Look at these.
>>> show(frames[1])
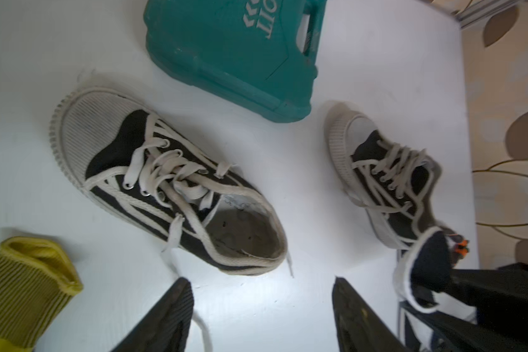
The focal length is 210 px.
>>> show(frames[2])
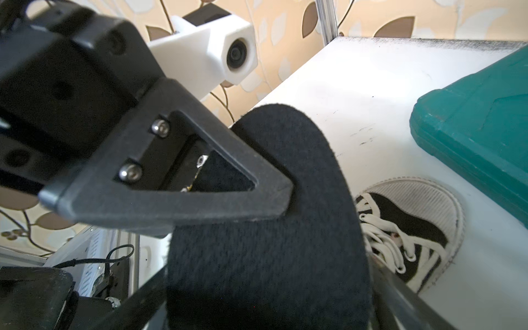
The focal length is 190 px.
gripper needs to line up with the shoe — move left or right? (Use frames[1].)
left
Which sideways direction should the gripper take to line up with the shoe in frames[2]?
right
